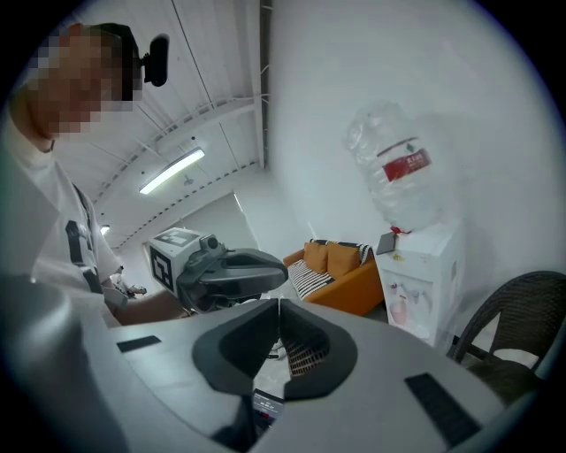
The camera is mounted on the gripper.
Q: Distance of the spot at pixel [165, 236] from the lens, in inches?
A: About 6.3 inches.
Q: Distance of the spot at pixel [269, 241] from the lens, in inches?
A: About 127.3 inches.
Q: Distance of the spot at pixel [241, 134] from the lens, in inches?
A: About 81.7 inches.
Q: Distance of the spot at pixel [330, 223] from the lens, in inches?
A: About 62.1 inches.
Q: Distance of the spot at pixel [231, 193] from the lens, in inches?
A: About 130.7 inches.
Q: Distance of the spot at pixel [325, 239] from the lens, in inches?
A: About 77.6 inches.
